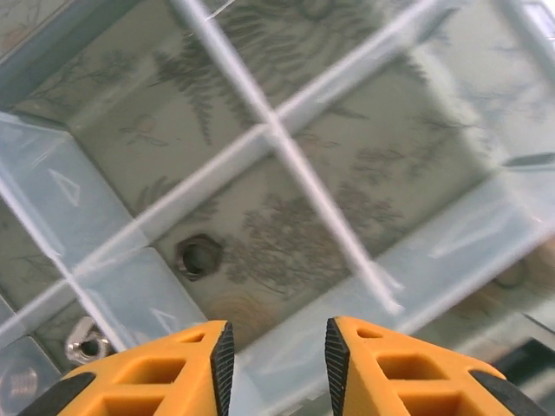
Suppose a coordinate system puts the dark nut at (198, 256) at a lower x than the silver nut at (86, 340). Toward which image side, left or right, does x increase?
=> left
From the camera's view, would pushing the silver nut at (86, 340) on its right side make it slide toward the dark nut at (198, 256)?
=> no
